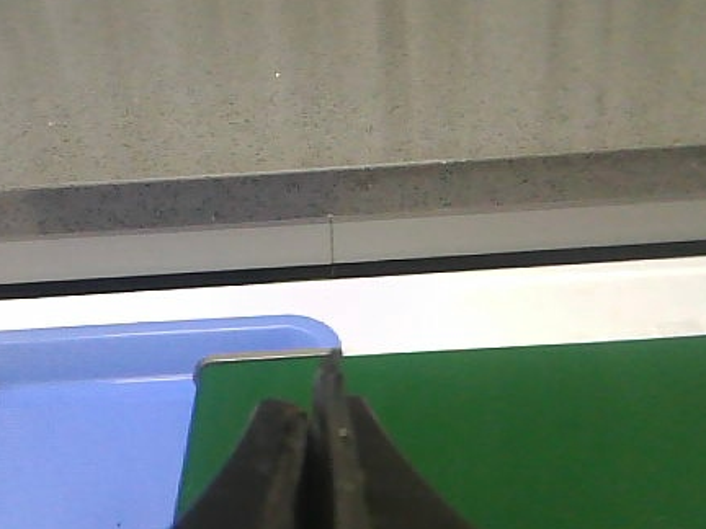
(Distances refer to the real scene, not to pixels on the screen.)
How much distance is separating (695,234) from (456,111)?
0.199 metres

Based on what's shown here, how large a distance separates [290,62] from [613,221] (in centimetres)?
32.7

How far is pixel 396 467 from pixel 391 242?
517mm

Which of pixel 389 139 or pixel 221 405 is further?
pixel 389 139

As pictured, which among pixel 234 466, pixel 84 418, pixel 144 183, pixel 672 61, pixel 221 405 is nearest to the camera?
pixel 234 466

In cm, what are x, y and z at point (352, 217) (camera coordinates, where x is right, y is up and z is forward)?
(-0.1, 3.4, 58.9)

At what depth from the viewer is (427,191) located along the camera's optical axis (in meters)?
0.577

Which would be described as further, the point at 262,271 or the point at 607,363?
the point at 262,271

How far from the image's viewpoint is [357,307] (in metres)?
0.583

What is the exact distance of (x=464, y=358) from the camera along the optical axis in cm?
42.8

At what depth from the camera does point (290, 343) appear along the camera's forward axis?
518 mm

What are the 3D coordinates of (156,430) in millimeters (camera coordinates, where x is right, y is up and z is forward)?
(-120, -101, 481)

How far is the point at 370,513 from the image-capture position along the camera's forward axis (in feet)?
0.264

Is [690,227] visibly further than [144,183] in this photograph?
Yes

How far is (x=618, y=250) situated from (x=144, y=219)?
354 millimetres

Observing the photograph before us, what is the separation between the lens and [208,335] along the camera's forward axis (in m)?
0.514

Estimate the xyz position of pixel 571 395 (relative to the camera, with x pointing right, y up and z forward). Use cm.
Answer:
(10.7, -6.5, 40.2)

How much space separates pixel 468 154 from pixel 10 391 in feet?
1.143

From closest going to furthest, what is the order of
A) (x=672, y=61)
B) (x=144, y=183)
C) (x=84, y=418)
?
(x=84, y=418)
(x=144, y=183)
(x=672, y=61)

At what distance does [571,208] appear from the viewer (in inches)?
23.38

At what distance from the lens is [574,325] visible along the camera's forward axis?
0.557m

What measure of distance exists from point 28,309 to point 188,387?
0.539ft

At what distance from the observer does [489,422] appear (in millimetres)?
389
